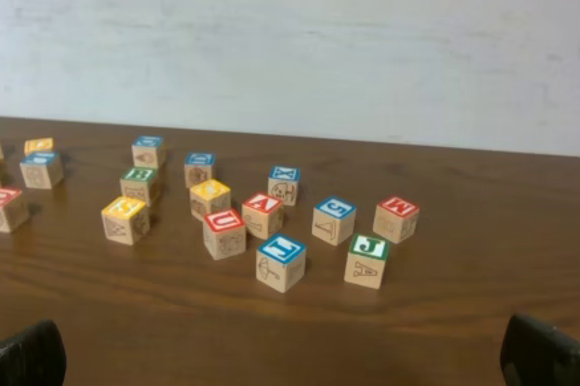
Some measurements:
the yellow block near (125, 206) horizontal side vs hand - Left
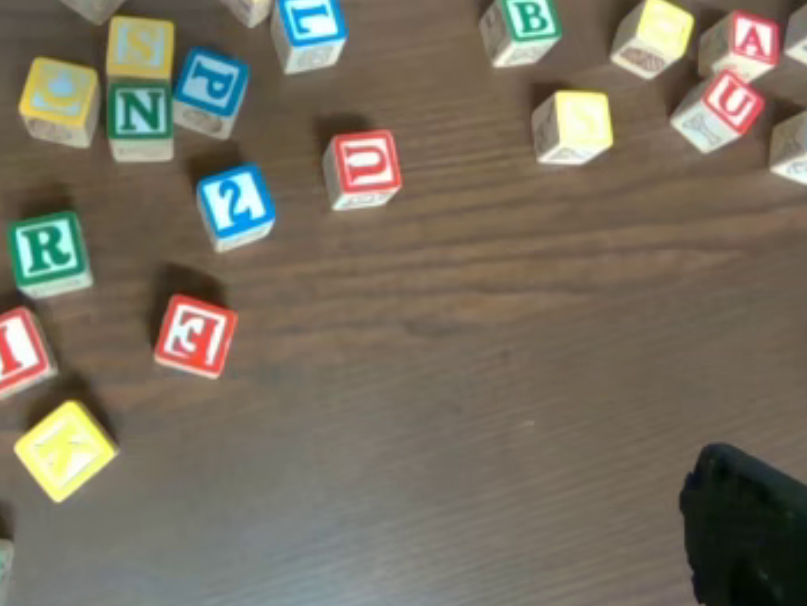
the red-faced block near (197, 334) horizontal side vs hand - Left
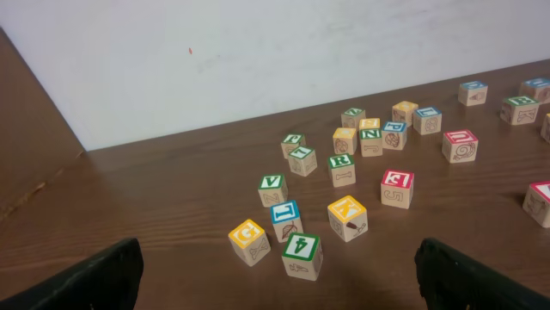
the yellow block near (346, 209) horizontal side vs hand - Right
